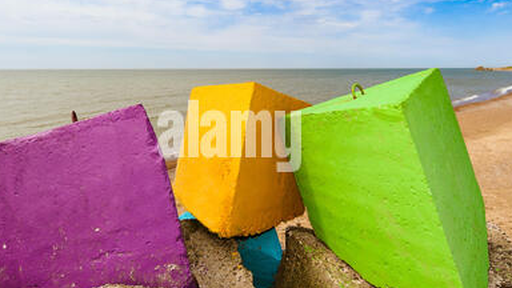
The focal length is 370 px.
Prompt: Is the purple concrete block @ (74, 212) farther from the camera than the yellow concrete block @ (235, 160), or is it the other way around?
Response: the yellow concrete block

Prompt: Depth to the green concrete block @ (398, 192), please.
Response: around 1.54 m

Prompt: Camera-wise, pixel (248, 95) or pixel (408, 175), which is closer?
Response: pixel (408, 175)

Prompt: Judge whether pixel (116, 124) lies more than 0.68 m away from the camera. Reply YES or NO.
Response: YES

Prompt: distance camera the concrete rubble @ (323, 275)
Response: around 1.97 m

